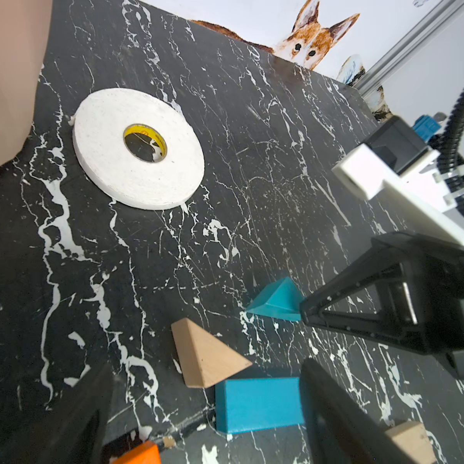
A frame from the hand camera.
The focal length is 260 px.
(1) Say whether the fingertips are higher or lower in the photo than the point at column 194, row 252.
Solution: lower
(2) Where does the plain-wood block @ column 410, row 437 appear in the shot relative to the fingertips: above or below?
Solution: below
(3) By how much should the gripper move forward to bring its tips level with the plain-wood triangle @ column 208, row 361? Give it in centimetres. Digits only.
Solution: 4.9
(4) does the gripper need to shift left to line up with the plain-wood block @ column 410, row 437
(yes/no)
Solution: no
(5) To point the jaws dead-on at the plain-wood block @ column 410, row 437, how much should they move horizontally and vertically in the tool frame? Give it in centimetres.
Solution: right: 19.1, down: 18.8
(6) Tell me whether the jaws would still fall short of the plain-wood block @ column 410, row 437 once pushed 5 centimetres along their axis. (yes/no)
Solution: yes
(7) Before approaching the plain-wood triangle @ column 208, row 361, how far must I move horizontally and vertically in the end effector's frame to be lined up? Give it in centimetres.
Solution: right: 0.1, down: 5.9
